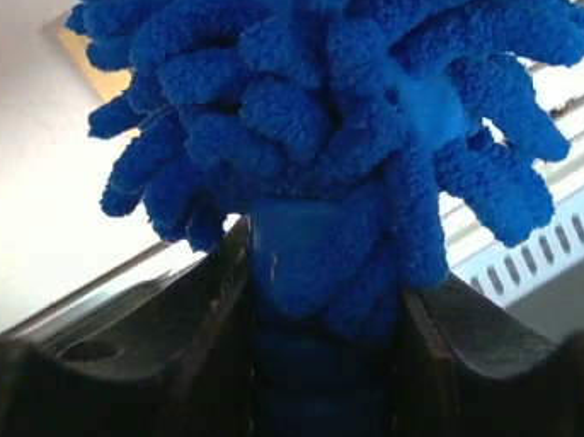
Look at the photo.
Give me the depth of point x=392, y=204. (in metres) 0.100 metres.
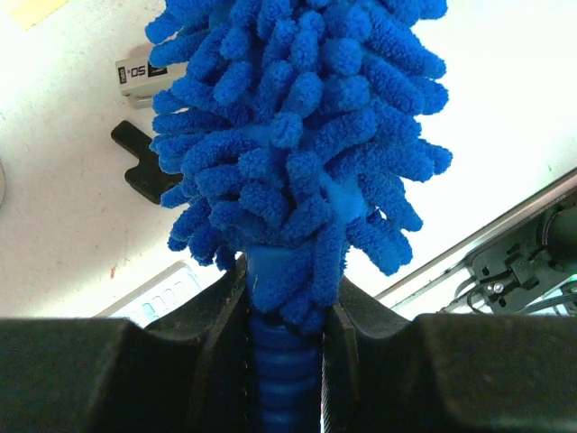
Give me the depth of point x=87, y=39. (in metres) 0.301 metres.
